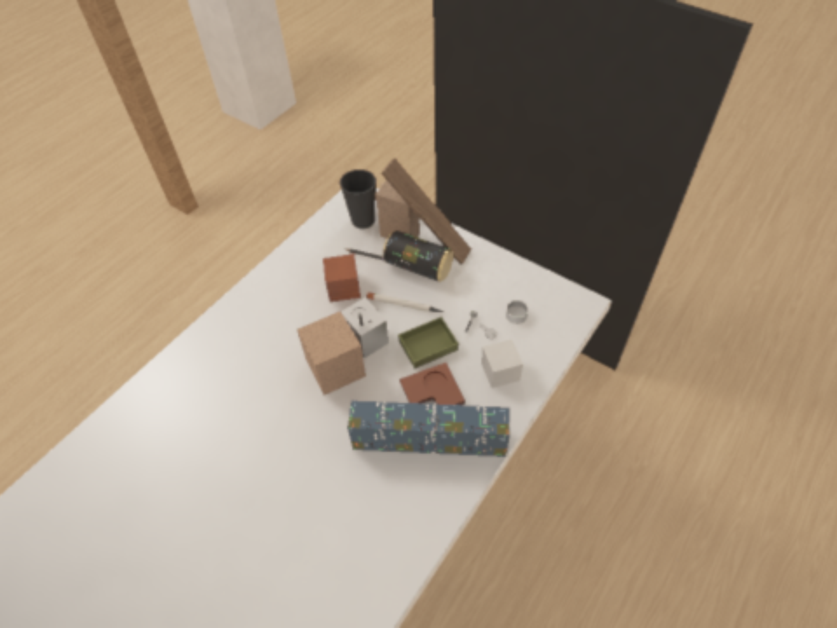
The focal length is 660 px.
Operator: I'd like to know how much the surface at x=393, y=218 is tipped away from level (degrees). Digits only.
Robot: 90
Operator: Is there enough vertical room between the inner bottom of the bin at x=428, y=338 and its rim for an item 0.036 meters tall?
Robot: no
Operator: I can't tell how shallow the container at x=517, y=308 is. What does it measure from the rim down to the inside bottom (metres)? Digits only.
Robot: 0.015
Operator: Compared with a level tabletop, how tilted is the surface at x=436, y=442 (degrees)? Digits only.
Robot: 90
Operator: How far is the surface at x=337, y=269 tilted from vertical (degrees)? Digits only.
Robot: 90
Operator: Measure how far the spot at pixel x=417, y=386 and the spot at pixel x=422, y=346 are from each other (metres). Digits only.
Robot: 0.089
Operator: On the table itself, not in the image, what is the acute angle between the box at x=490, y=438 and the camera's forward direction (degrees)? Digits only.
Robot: 84
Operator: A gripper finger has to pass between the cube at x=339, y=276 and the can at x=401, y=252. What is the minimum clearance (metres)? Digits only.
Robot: 0.052
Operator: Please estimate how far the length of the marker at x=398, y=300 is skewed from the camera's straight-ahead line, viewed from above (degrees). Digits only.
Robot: 71
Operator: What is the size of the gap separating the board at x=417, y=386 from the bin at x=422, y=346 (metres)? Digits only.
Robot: 0.015
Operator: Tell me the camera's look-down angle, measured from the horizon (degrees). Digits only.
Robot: 53
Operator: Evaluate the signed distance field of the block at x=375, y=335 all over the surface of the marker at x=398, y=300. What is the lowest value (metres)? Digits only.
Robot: 0.044
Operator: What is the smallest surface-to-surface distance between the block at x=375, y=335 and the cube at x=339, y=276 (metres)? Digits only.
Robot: 0.055
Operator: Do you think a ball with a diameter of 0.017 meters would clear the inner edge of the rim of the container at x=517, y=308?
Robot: yes
